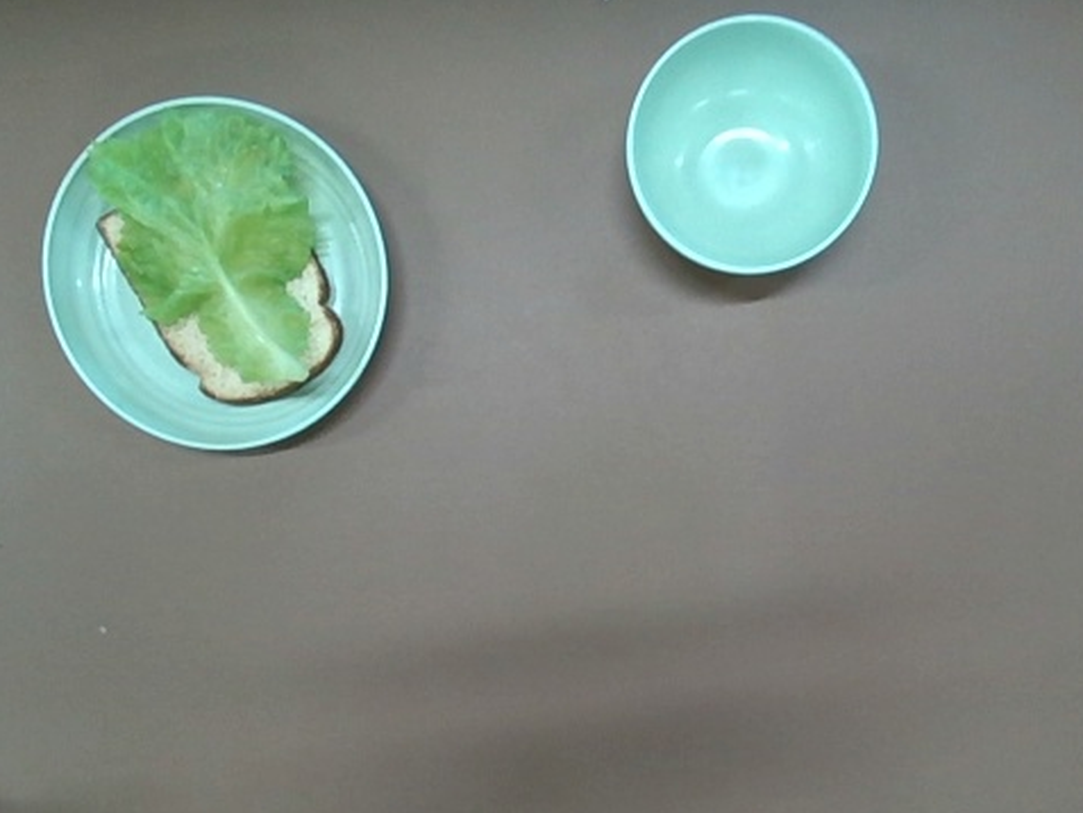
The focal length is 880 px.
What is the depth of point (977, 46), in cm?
51.3
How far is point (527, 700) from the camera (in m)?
0.56
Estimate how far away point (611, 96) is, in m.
0.52
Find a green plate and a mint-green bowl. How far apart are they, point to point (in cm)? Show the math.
Green plate: at (110, 339), depth: about 52.2 cm
Mint-green bowl: at (754, 128), depth: about 50.6 cm
Difference across the image: about 40.0 cm
Depth difference = 52.2 - 50.6 = 1.6 cm
Distance = sqrt(difference across the image^2 + depth difference^2) = sqrt(40.0^2 + 1.6^2) = 40.0 cm
